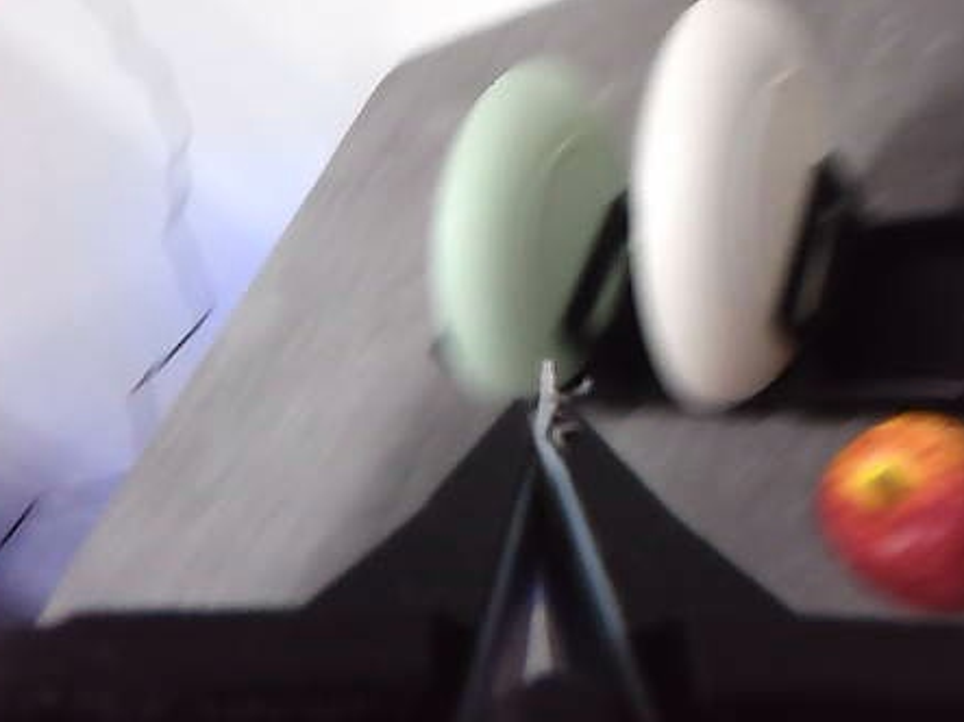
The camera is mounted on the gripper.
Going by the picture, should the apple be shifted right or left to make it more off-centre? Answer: Right.
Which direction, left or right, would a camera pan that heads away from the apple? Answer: Left.
